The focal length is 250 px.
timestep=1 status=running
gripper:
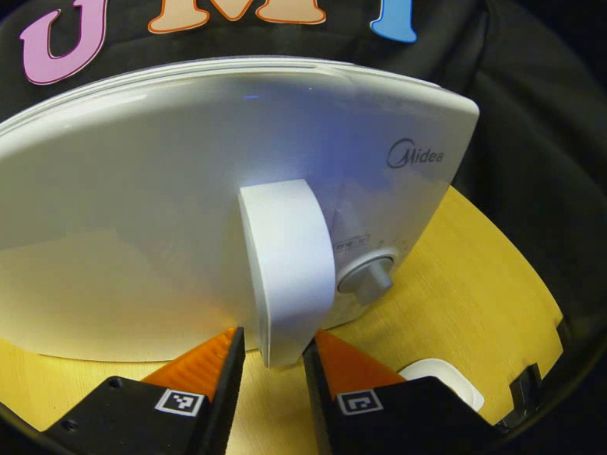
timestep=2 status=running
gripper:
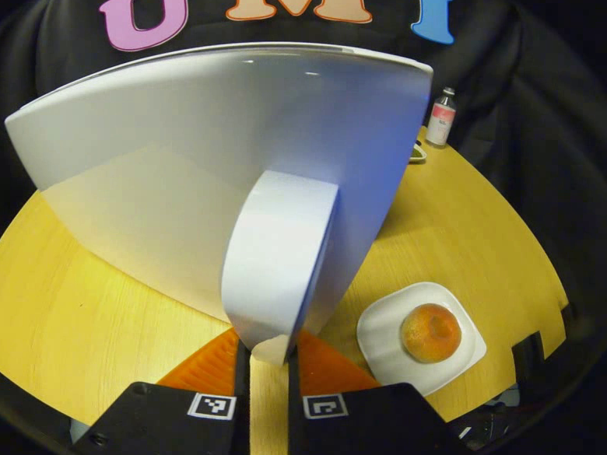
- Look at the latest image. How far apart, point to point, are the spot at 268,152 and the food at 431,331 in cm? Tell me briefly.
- Around 23.7 centimeters, point to point.
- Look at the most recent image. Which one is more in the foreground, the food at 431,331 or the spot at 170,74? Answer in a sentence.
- The spot at 170,74 is in front.
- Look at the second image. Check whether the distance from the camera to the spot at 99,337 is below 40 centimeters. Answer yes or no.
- yes
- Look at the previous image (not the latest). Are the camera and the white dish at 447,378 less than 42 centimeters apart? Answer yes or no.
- yes
